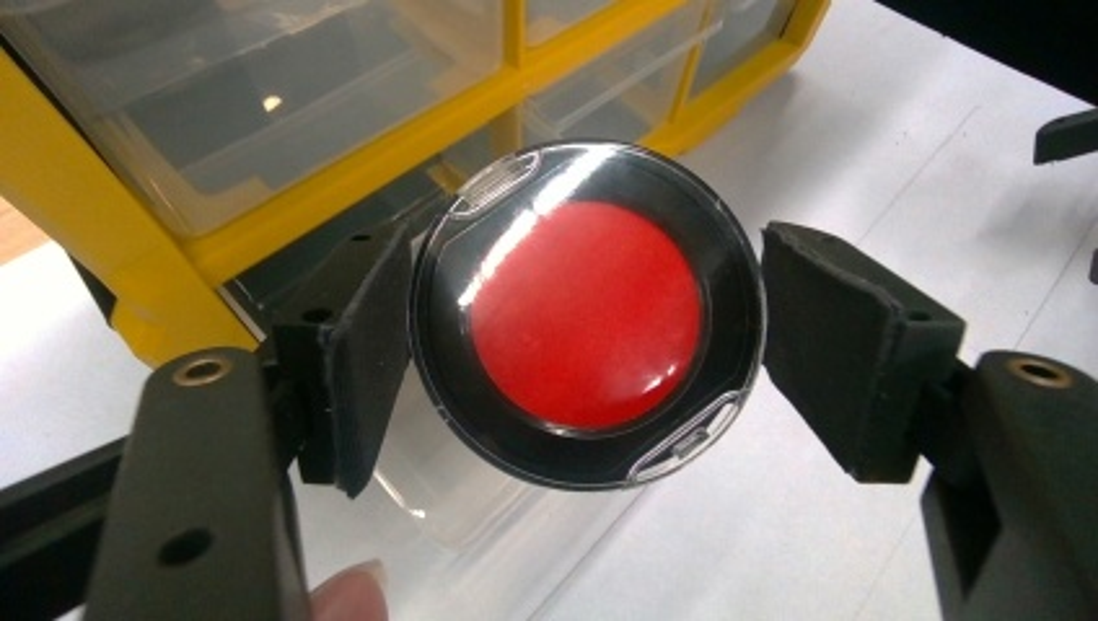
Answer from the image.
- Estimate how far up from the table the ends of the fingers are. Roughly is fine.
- 6 inches
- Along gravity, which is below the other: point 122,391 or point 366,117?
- Point 122,391
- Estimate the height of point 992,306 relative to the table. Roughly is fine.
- 0 inches
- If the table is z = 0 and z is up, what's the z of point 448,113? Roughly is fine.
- 5 inches
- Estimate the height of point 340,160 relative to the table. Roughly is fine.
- 5 inches
